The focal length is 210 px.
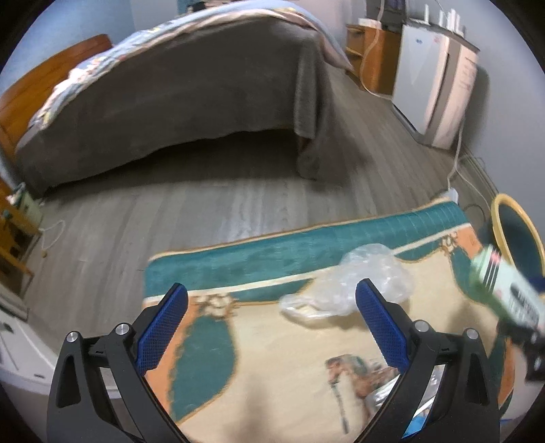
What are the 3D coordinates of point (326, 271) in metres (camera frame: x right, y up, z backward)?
(0.060, -0.052, -0.227)

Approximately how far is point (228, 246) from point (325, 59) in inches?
23.09

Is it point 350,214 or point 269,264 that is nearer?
point 269,264

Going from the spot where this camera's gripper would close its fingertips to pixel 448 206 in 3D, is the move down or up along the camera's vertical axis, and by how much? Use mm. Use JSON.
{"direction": "up", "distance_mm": 66}

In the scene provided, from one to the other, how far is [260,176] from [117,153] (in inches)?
23.51

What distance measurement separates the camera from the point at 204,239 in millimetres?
544

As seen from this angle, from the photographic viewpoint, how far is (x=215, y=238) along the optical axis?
0.545 m

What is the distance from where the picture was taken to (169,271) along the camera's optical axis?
0.776 feet

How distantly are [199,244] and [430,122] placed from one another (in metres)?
1.042

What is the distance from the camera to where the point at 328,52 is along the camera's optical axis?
1.388 feet

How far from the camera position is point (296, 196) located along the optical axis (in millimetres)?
607

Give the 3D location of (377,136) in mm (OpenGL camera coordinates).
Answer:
(459, 387, -781)

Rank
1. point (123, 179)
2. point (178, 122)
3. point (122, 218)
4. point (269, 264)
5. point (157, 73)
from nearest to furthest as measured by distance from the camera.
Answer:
1. point (269, 264)
2. point (157, 73)
3. point (178, 122)
4. point (122, 218)
5. point (123, 179)

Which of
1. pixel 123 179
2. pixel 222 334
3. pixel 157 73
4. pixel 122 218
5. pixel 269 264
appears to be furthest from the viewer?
pixel 123 179

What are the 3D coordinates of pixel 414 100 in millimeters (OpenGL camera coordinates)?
(675, 596, -697)

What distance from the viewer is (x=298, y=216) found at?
22.27 inches

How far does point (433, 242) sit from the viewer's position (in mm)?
228

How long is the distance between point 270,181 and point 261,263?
1.479 ft

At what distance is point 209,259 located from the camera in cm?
24.2

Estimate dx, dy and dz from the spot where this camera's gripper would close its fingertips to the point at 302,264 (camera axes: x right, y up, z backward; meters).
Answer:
(0.034, -0.009, -0.101)

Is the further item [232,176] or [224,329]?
[232,176]

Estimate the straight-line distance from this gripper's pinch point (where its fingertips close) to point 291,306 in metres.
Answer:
0.095

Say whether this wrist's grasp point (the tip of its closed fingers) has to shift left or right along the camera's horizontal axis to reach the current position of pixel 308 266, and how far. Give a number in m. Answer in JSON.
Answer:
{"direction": "right", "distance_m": 0.040}

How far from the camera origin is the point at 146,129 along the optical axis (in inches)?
22.11

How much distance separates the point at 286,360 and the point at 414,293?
169 millimetres

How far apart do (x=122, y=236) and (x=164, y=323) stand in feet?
2.186

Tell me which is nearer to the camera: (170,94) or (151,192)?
(170,94)
